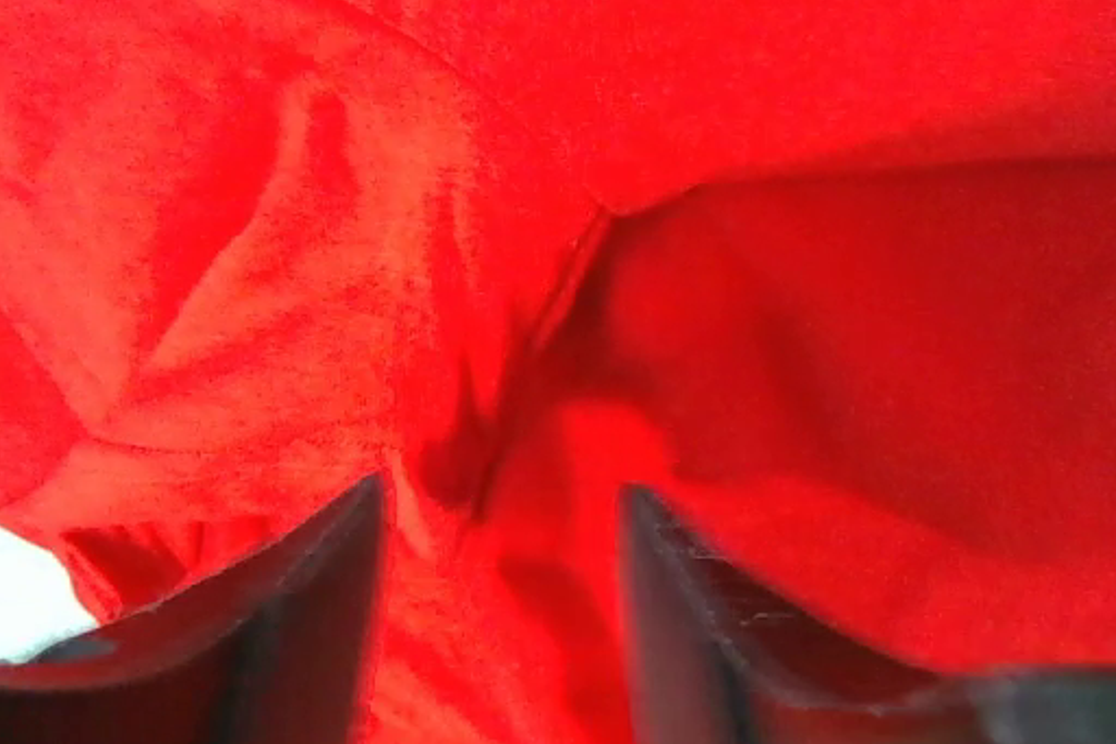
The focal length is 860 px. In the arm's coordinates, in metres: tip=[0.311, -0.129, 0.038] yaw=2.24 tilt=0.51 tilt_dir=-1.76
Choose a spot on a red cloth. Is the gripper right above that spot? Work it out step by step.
Red cloth: at (798, 201)
Going straight down, the gripper lands at: (549, 434)
Offset right in the image ≈ 0.040 m
Offset up in the image ≈ 0.050 m
Image right, in the arm's axes = (cos(yaw), sin(yaw)) = (cos(2.24), sin(2.24)) = (-0.620, 0.784)
Image up, in the arm's axes = (-sin(yaw), cos(yaw)) = (-0.784, -0.620)
Move = offset right · image right + offset up · image up = 0.040 · (-0.620, 0.784) + 0.050 · (-0.784, -0.620) = (-0.064, 0.000) m
Goal = tip + move = (0.311, -0.129) + (-0.064, 0.000) = (0.247, -0.129) m
Distance to move = √((-0.064)² + 0.000²) = 0.064 m
Lined up (within 0.02 m)? 0.064 ≥ 0.02, so no
